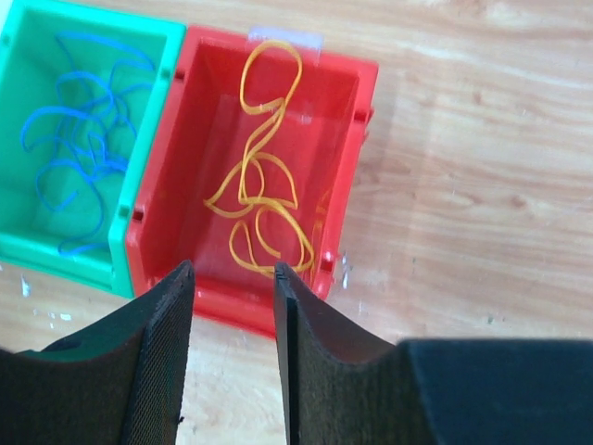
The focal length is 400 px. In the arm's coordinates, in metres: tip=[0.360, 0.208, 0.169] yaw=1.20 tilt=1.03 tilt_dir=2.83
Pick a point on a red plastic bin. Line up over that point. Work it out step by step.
Red plastic bin: pixel (353, 139)
Spot straight below the gripper: (263, 278)
Gap right in the image: about 0.058 m
Gap up in the image: about 0.078 m
Image right, in the arm's axes = (cos(yaw), sin(yaw)) = (cos(1.20), sin(1.20)) = (0.362, 0.932)
Image up, in the arm's axes = (-sin(yaw), cos(yaw)) = (-0.932, 0.362)
Move = gap right * image right + gap up * image up = 0.058 * (0.362, 0.932) + 0.078 * (-0.932, 0.362) = (-0.052, 0.082) m
Target = tip + move = (0.360, 0.208) + (-0.052, 0.082) = (0.308, 0.290) m
Length of the move = sqrt((-0.052)^2 + 0.082^2) = 0.097 m
Lined up already (within 0.02 m)? 0.097 >= 0.02, so no
